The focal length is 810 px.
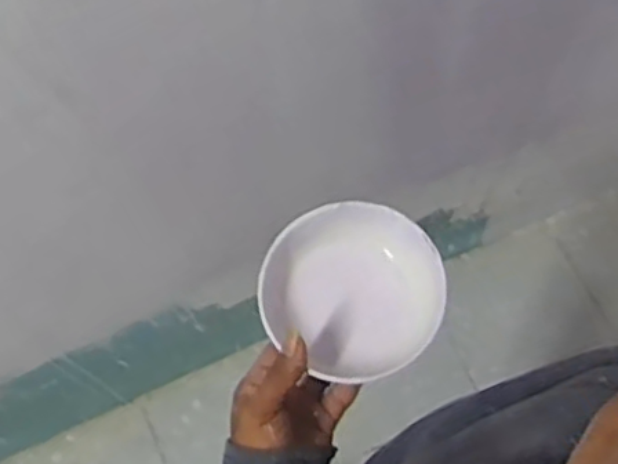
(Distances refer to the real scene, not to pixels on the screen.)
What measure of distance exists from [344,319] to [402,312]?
1.82 inches

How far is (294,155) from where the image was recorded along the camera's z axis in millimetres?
829

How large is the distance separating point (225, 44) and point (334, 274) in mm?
204

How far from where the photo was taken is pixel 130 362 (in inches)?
54.41

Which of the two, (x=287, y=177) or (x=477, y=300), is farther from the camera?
(x=477, y=300)

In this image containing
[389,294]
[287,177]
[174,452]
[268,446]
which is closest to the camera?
[268,446]

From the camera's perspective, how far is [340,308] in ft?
2.127

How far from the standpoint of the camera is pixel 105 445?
1636mm

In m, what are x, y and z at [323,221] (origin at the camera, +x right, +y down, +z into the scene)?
(0.012, -0.008, 0.659)

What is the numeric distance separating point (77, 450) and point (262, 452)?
46.73 inches

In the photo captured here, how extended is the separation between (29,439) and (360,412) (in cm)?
63.6

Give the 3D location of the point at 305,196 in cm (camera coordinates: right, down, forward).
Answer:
(-0.4, -3.8, 86.7)

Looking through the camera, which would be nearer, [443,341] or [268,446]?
[268,446]

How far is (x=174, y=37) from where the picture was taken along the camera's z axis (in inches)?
24.65

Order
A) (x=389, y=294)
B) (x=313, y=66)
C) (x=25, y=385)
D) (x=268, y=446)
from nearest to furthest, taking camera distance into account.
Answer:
(x=268, y=446) → (x=389, y=294) → (x=313, y=66) → (x=25, y=385)

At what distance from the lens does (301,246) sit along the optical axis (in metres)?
0.662

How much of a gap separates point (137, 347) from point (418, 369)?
60.8 cm

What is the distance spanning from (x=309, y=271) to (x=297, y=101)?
7.86 inches

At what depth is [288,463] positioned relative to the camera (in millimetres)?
580

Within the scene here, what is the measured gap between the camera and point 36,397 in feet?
4.413

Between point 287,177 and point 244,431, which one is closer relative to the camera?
point 244,431

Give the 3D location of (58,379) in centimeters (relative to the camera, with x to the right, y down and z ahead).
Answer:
(-41.1, 24.1, 132.9)

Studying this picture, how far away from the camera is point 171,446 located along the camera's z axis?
5.341ft
